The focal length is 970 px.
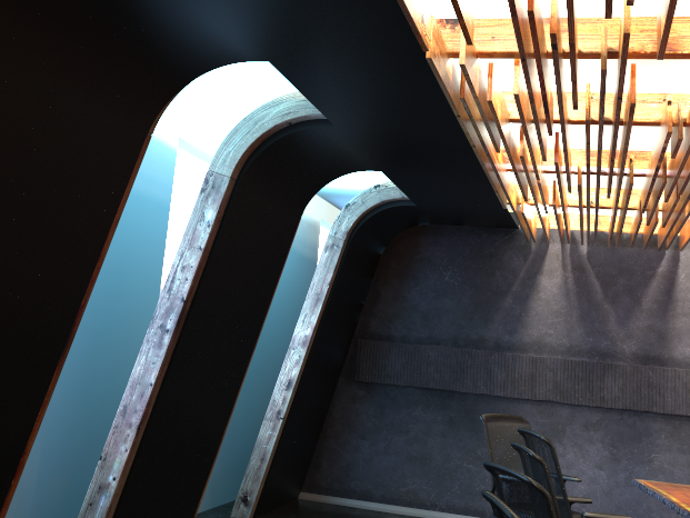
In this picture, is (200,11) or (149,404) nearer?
(200,11)

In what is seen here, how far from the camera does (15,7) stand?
145 inches

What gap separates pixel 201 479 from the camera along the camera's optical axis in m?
7.87

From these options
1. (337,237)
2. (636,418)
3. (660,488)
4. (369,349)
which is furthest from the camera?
(369,349)

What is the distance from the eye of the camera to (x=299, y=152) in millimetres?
6994

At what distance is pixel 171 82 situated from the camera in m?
4.99

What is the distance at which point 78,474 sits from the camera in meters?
7.25

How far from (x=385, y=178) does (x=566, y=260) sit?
2.18 meters

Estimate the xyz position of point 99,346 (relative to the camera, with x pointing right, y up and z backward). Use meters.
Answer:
(-1.83, -0.64, -7.38)

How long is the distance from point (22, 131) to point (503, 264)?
7.54 meters

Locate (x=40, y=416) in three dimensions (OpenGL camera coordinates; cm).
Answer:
(-158, -81, -517)

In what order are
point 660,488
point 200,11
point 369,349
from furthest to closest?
point 369,349 > point 660,488 > point 200,11

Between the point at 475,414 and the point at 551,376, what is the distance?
0.90 meters

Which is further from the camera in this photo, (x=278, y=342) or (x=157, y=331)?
(x=278, y=342)

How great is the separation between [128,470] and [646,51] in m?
4.12

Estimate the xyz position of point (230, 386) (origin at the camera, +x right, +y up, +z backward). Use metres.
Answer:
(-0.89, -0.97, -7.79)

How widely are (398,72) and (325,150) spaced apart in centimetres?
215

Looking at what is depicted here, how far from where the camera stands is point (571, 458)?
10591 mm

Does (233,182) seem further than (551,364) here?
No

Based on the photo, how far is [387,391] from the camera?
11089 mm

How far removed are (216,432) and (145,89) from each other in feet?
12.1

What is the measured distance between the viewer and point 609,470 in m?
10.5

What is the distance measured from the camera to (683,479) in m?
10.3
